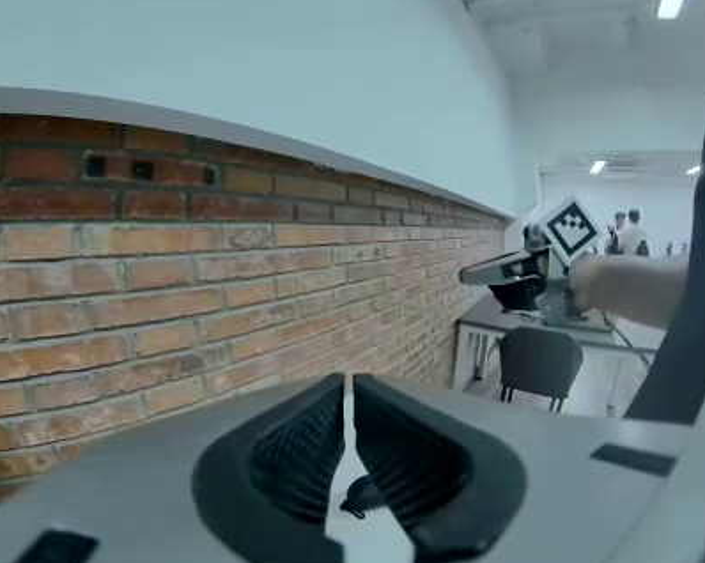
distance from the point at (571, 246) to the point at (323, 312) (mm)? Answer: 568 mm
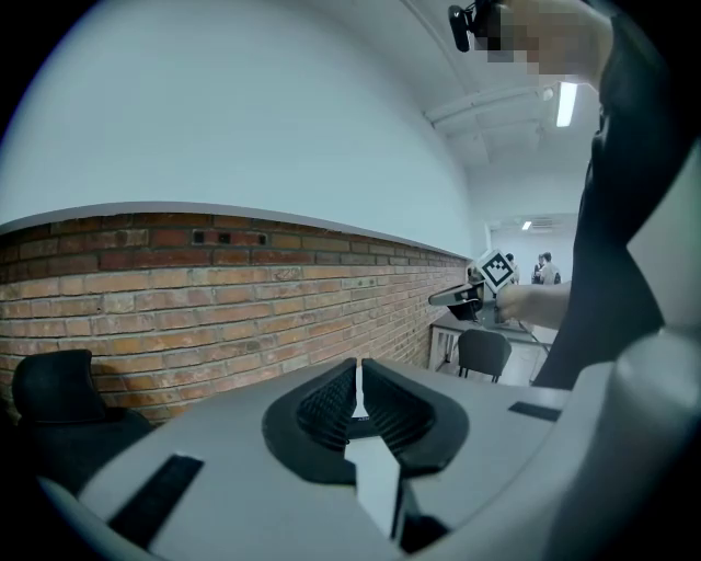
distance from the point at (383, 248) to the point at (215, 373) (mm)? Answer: 951 mm
